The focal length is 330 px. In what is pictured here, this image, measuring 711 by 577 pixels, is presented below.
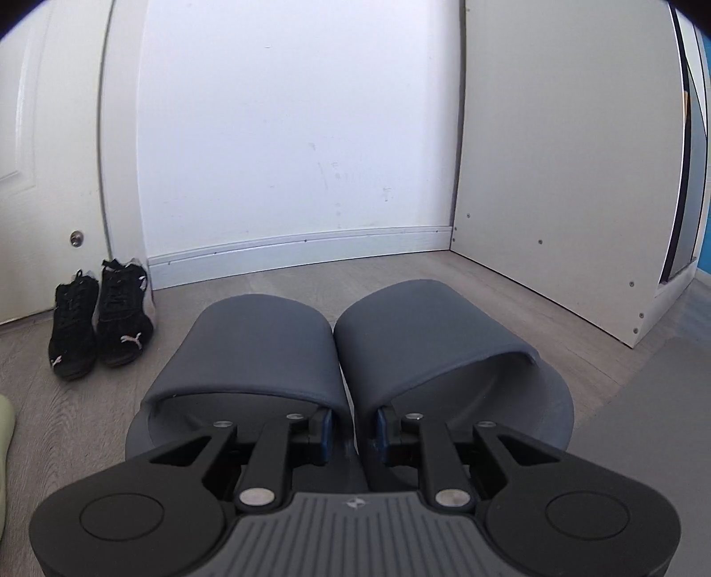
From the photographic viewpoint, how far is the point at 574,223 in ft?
1.659

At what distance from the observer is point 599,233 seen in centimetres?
46.2

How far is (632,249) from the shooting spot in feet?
1.342

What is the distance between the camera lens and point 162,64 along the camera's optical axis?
1.297 feet

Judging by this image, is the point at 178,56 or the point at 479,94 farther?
the point at 479,94

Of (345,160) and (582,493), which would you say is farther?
(345,160)

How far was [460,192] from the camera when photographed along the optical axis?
76.2 centimetres

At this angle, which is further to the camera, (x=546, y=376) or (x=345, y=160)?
(x=345, y=160)

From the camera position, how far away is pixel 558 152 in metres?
0.489

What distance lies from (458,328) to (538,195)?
1.944 ft

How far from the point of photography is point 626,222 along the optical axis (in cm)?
40.7

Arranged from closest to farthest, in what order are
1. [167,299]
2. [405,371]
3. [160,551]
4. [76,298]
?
[160,551], [405,371], [76,298], [167,299]

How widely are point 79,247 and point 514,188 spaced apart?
889 mm

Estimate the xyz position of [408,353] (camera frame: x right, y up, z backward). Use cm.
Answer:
(2.0, -1.4, -12.6)

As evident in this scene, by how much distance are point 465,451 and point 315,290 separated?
0.521 metres

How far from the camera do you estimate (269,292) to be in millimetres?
575

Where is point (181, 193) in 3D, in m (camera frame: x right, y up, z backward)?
(-0.330, 0.232, -0.533)

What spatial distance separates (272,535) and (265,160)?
2.141 ft

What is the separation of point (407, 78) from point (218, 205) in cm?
50.4

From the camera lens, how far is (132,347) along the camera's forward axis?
14.51 inches

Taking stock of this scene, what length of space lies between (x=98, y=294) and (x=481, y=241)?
2.623 ft

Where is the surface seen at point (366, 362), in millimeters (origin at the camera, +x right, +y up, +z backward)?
(4, -19, -136)

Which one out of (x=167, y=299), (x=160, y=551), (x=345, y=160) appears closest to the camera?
(x=160, y=551)
